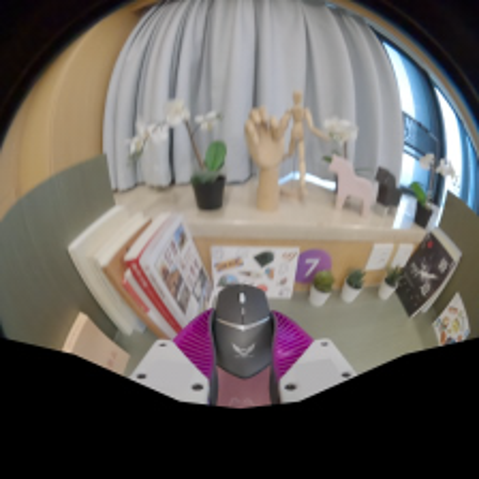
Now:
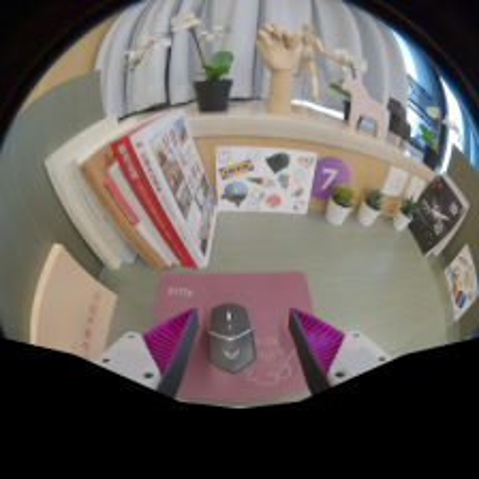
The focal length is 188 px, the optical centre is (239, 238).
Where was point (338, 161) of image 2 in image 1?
[320, 251]
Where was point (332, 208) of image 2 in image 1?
[314, 294]
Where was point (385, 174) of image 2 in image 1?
[369, 252]
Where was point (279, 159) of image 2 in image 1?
[264, 256]
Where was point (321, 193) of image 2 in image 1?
[305, 280]
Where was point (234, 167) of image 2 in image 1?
[226, 263]
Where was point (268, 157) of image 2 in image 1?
[255, 254]
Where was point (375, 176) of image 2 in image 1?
[358, 256]
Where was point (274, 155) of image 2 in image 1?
[261, 253]
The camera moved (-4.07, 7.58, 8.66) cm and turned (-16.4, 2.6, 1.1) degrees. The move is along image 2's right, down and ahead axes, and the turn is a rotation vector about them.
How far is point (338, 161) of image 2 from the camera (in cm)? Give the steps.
Same point in image 1: (320, 251)
Lens distortion: too large to triangulate
Estimated depth: about 34.9 cm
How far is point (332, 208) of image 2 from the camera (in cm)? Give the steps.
Same point in image 1: (314, 294)
Lens distortion: too large to triangulate
Estimated depth: about 38.7 cm
